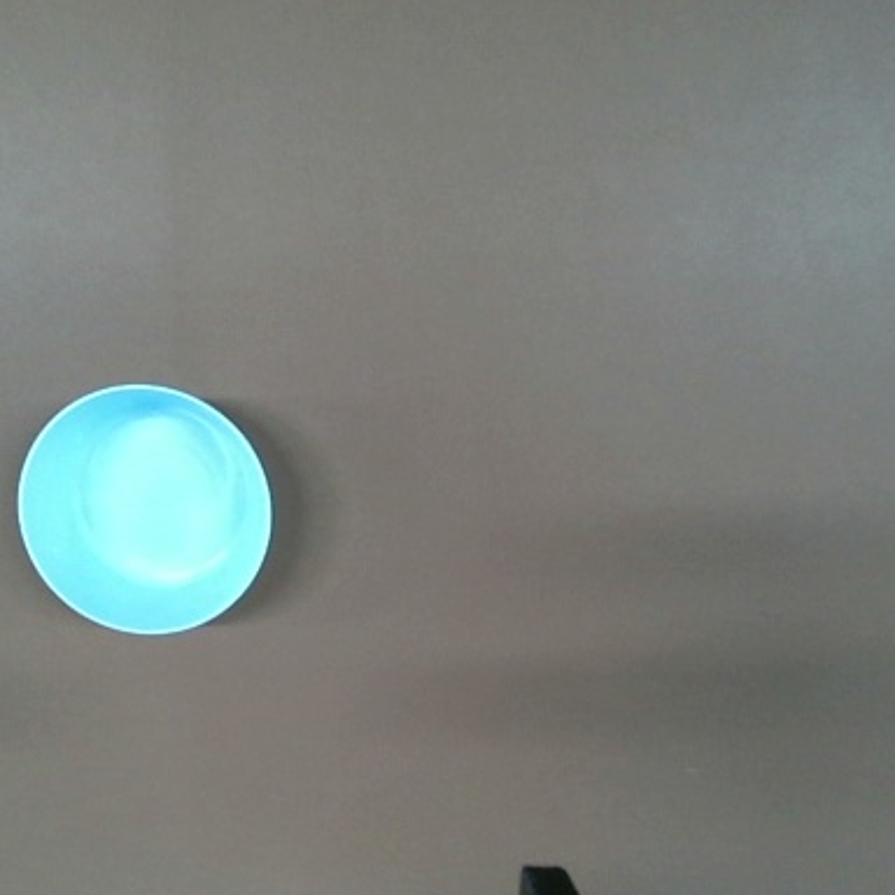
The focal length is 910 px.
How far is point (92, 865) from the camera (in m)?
0.518
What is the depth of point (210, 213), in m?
0.431
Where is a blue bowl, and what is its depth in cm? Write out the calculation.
Location: (148, 509)
Opposite edges: (17, 510), (271, 510)
Apparent span = 271 - 17 = 254 px
True span ≈ 12.1 cm
Depth = focal length * true span / apparent span = 910 * 12.1 / 254 = 43.4 cm
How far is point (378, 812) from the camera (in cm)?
50.5
